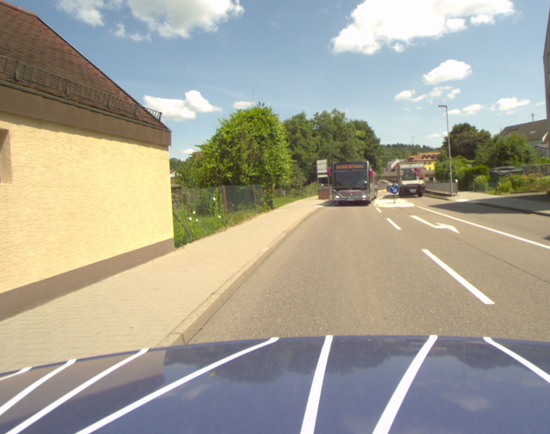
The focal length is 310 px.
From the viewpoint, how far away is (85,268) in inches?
200

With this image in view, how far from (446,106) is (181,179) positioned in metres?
41.8

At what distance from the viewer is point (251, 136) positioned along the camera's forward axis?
53.9 feet

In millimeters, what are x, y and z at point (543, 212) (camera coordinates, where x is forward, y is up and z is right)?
(11128, 100, 11243)

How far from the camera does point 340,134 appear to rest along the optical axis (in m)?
50.7

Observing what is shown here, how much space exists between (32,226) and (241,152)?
12.1 meters

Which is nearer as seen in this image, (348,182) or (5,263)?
(5,263)

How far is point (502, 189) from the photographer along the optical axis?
803 inches

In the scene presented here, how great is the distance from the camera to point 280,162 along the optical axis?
1658cm

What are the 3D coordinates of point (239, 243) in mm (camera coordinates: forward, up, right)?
(8353, -661, -810)

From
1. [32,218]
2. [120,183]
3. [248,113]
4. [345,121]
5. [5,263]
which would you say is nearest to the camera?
[5,263]

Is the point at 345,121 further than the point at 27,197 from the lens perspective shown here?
Yes

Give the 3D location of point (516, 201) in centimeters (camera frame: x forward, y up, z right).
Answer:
(1565, 78, 1401)

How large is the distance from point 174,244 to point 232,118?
412 inches

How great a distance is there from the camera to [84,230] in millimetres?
5047

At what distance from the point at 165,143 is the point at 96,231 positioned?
238 centimetres

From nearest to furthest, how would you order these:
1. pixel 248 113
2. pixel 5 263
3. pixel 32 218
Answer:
1. pixel 5 263
2. pixel 32 218
3. pixel 248 113

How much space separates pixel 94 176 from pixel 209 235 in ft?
15.9

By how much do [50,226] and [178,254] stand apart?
3.19 metres

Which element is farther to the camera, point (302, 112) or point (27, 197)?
point (302, 112)

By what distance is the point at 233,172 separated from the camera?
16386mm

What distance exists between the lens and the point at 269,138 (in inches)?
646

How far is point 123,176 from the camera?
5806 mm
